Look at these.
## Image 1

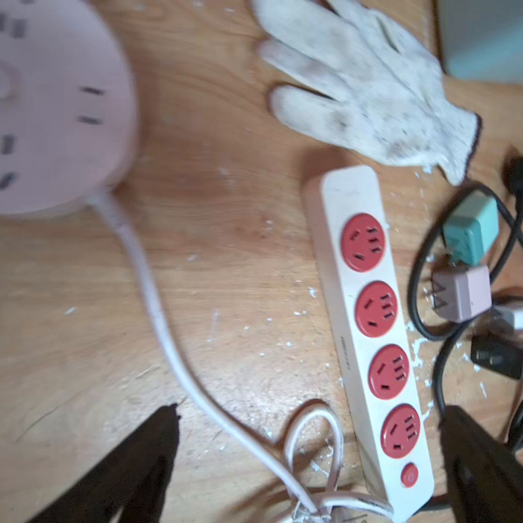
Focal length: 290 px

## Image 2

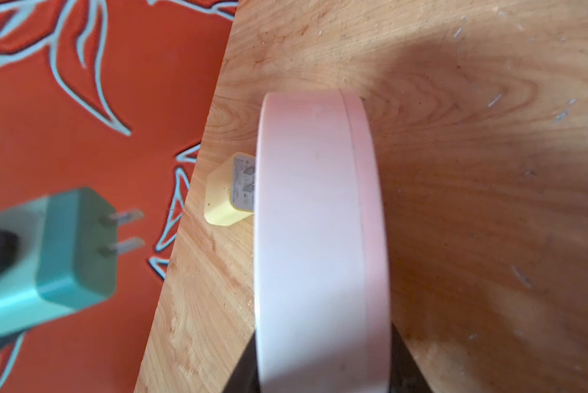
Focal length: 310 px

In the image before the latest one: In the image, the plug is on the right.
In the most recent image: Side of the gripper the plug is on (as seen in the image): left
